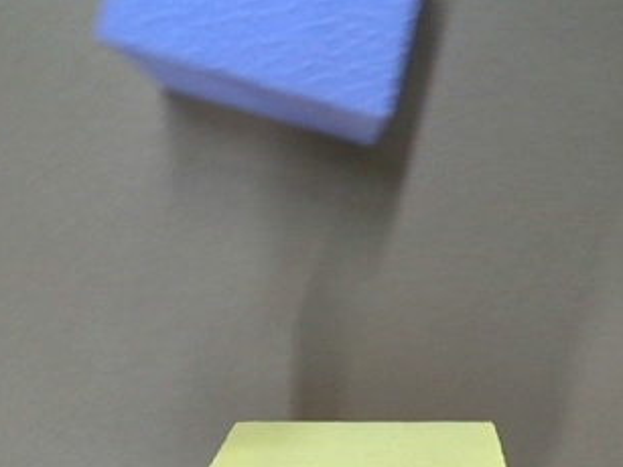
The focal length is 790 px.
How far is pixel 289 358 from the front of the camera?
0.219m

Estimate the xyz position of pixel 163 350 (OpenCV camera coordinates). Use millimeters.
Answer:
(-40, 33, 221)

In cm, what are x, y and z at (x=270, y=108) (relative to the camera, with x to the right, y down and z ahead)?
(-0.9, -3.0, 19.5)

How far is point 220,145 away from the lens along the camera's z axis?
21.8 cm

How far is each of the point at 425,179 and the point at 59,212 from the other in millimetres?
99

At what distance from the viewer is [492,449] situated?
0.533 ft

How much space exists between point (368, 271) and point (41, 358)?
0.304ft

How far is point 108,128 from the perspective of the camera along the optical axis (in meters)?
0.220

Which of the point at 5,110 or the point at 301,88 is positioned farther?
the point at 5,110

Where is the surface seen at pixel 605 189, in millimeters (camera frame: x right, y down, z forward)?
(83, -12, 216)

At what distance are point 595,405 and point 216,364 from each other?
0.358 feet

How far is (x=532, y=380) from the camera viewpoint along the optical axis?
0.218 metres

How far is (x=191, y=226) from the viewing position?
0.219 metres

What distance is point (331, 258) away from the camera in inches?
8.58

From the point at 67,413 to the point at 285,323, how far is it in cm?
6.5

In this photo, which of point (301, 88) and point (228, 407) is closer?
point (301, 88)

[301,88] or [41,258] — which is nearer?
[301,88]

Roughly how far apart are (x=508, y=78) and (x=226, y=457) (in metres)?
0.126

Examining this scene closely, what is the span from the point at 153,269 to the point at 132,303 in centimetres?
1.1

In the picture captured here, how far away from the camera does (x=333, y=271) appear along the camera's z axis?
21.8cm

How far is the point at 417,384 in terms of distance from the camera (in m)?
0.219
